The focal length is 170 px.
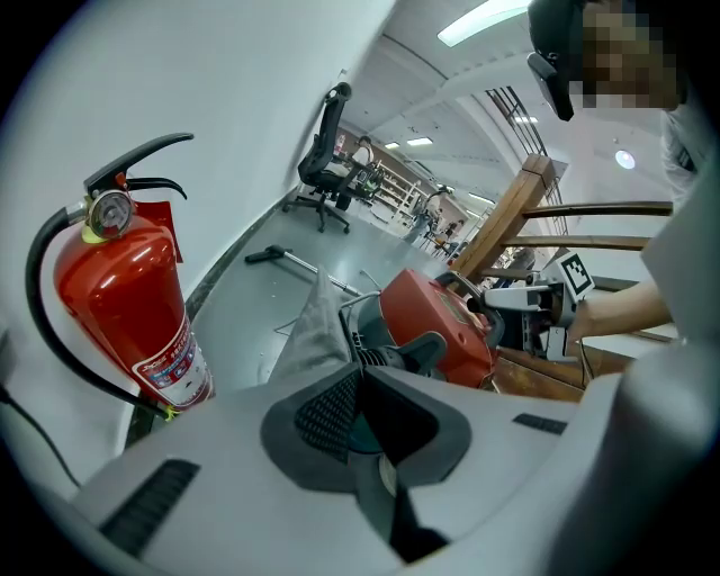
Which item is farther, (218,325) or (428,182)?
(428,182)

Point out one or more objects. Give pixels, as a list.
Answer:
- inlet (387,344)
- grey dust bag (308,327)

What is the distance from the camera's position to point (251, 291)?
0.566 m

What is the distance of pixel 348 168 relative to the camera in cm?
123.2

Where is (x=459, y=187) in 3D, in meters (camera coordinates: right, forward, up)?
(3.153, 4.523, 3.090)

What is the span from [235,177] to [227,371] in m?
0.561

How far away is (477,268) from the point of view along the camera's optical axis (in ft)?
2.947

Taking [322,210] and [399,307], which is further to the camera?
[322,210]

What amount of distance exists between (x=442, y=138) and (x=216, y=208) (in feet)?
16.112

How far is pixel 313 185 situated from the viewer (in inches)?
48.30

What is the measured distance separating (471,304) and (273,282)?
684mm

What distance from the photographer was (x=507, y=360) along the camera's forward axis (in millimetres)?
691

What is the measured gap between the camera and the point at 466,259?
94.8 cm

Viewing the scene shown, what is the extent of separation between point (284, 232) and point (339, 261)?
1.371 ft

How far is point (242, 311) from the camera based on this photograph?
1.614ft

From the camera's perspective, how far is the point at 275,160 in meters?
0.691

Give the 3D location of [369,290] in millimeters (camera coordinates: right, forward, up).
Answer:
(54, 1013, -40)

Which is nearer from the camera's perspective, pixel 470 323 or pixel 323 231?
pixel 470 323
